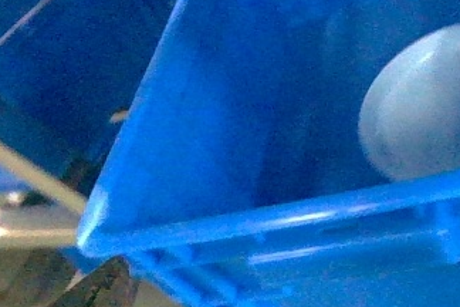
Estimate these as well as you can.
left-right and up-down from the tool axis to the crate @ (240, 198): 80 mm to the left; 215 mm down
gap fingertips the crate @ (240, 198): 403 mm
